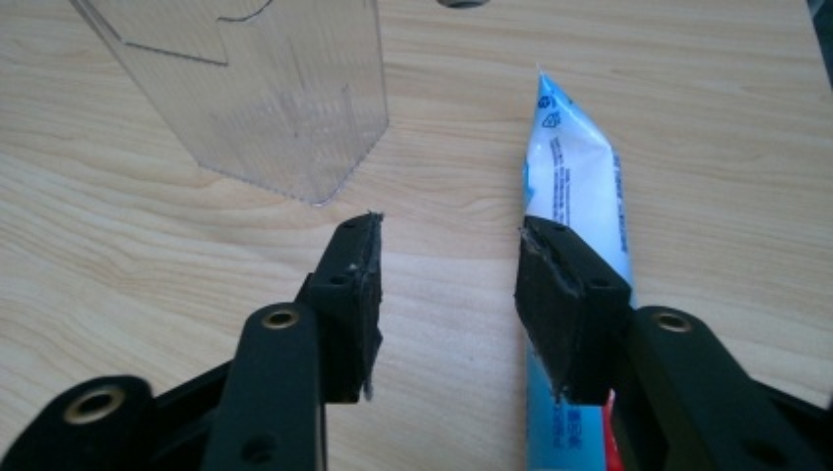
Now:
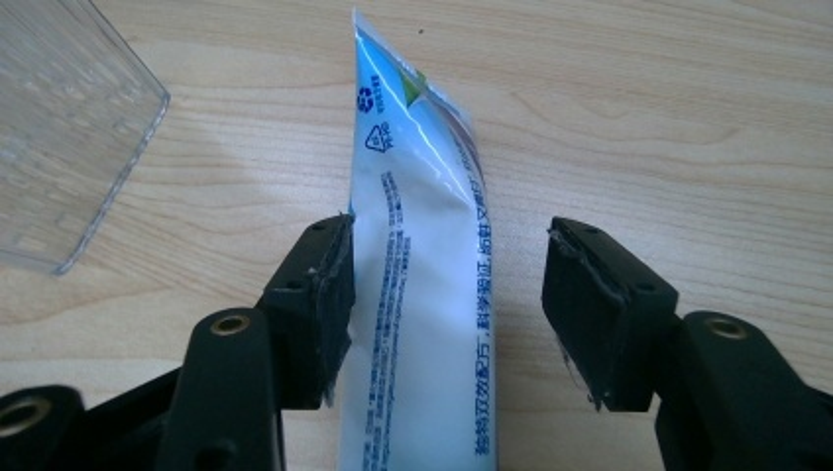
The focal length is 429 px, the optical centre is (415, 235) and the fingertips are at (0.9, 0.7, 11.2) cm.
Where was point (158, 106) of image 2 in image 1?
[383, 126]
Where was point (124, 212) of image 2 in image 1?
[362, 177]
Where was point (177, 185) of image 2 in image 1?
[396, 165]
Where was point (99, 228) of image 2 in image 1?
[346, 184]
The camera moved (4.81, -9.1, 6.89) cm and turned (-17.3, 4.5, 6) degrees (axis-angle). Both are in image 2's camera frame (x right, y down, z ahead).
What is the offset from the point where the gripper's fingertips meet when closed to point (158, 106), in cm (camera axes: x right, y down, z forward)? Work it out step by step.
In image 1: (383, 126)
Lens distortion: small
Corrected for the turn = (383, 126) rotated by (17.3, -4.5, -6) degrees = (321, -24)
Disparity in x = 321 - 158 = 163 px
Pixels from centre = 321 - 415 = -94 px
Depth = (focal length * move right - pixels from centre * move ahead) / disparity = (429 * 4.81 - (-94) * 6.89) / 163 = (2063.49 - (-647.66)) / 163 = 2711.15 / 163 = 16.6 cm
Right of the camera ≈ -10.1 cm
Down from the camera ≈ -5.0 cm
From the fingertips = (right, down, depth) - fingertips = (-10.1, -5.0, 16.6) - (0.9, 0.7, 11.2) = (-11.0, -5.7, 5.4) cm
Between the fingers? no
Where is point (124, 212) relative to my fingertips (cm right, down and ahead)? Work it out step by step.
In image 1: (362, 177)
Lens distortion: small
Corrected for the turn = (362, 177) rotated by (17.3, -4.5, -6) degrees = (307, 42)
Disparity in x = 307 - 124 = 183 px
Pixels from centre = 307 - 415 = -108 px
Depth = (focal length * move right - pixels from centre * move ahead) / disparity = (429 * 4.81 - (-108) * 6.89) / 183 = (2063.49 - (-744.12)) / 183 = 2807.61 / 183 = 15.3 cm
Right of the camera = (x - centre x) * depth / focal length = (124 - 415) * 15.3 / 429 = -10.4 cm
Down from the camera = (y - centre y) * depth / focal length = (212 - 235) * 15.3 / 429 = -0.8 cm
From the fingertips = (right, down, depth) - fingertips = (-10.4, -0.8, 15.3) - (0.9, 0.7, 11.2) = (-11.3, -1.5, 4.1) cm
Between the fingers? no
